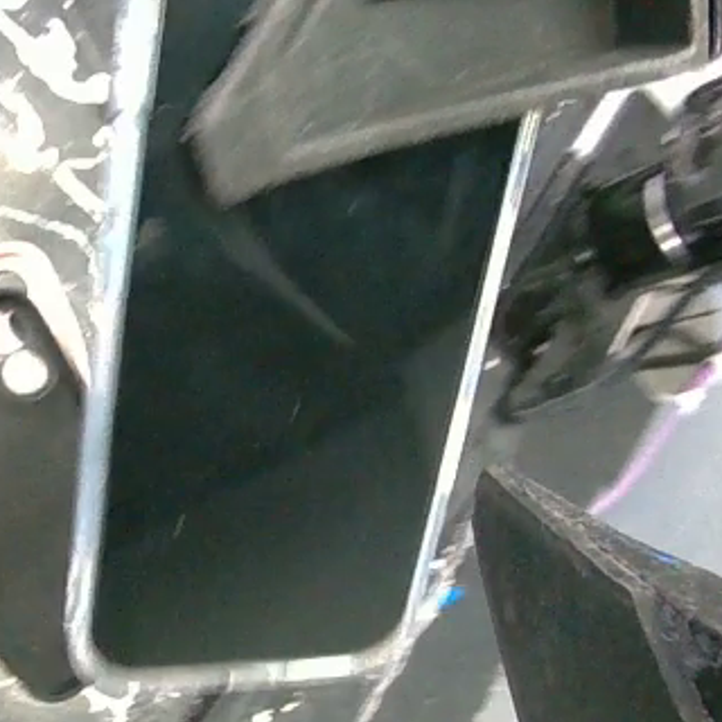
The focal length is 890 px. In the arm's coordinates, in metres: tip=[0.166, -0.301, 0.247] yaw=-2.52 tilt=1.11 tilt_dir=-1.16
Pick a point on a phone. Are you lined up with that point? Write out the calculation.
Phone: at (289, 346)
Where the gripper would land, going straight down: (207, 488)
Error right in the picture ≈ 0.010 m
Error up in the picture ≈ 0.025 m
Picture right, in the arm's axes = (cos(yaw), sin(yaw)) = (cos(-2.52), sin(-2.52)) = (-0.813, -0.582)
Picture up, in the arm's axes = (-sin(yaw), cos(yaw)) = (0.582, -0.813)
Move = error right × picture right + error up × picture up = 0.010 × (-0.813, -0.582) + 0.025 × (0.582, -0.813) = (0.006, -0.026) m
Goal = tip + move = (0.166, -0.301) + (0.006, -0.026) = (0.172, -0.327) m
Length of the move = √(0.006² + (-0.026)²) = 0.027 m
Lined up (within 0.02 m)? 0.027 ≥ 0.02, so no
